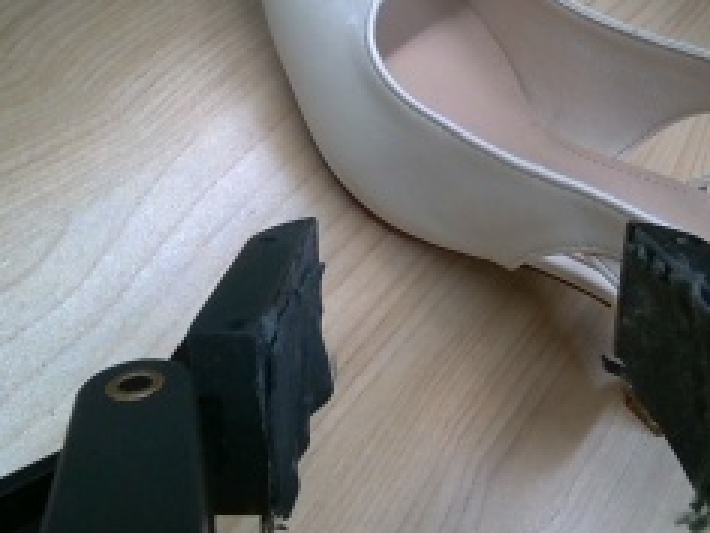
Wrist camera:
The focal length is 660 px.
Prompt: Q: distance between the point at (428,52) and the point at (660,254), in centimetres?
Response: About 12.2 centimeters.

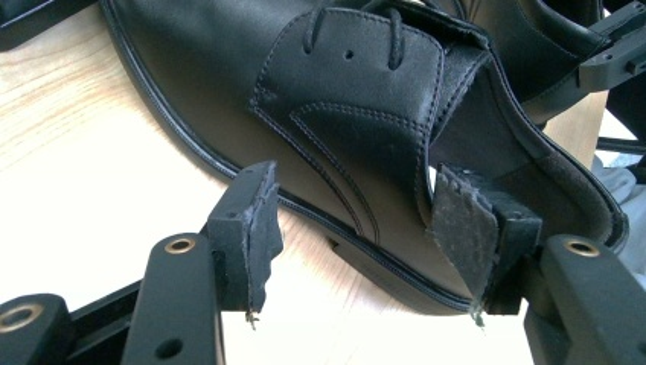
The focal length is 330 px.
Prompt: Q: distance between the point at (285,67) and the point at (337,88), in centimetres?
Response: About 2.4 centimeters.

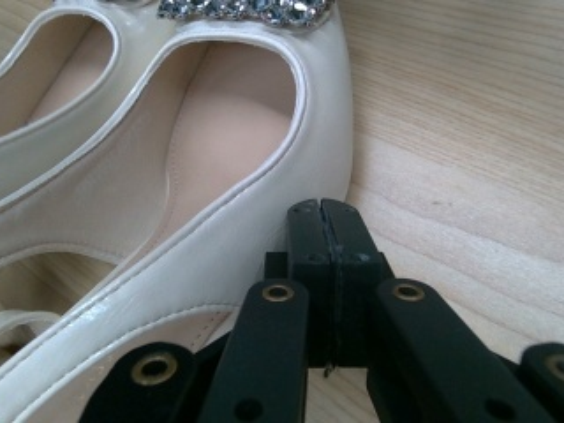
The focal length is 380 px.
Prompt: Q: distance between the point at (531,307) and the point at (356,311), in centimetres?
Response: About 6.6 centimeters.

